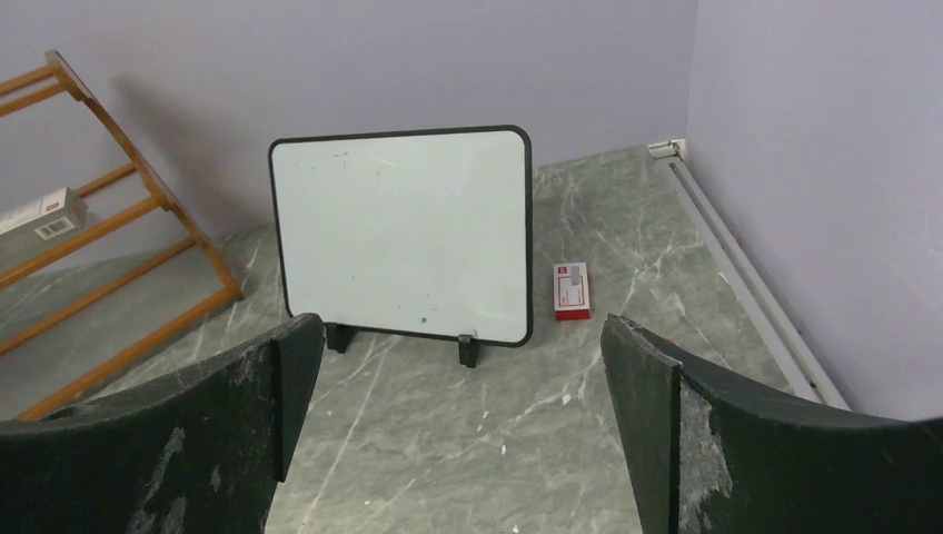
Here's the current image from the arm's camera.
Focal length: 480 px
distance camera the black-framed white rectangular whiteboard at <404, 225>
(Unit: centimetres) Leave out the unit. 49.0
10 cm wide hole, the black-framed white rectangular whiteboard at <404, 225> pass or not no
